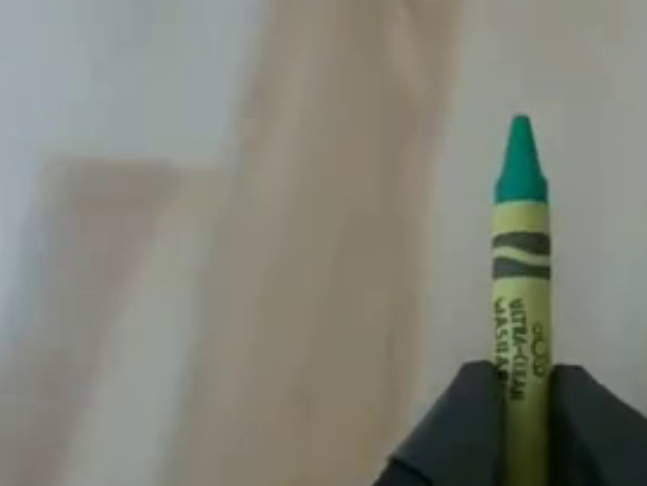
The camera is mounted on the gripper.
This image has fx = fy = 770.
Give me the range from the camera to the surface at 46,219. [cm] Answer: The depth is 17.0 cm.
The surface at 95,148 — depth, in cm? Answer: Somewhere near 17.1 cm.
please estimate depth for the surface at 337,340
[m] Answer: 0.142 m, roughly.
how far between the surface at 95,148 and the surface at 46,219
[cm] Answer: I get 1.8 cm.
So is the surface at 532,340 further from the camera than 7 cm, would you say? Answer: yep
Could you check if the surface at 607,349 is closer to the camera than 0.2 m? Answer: yep
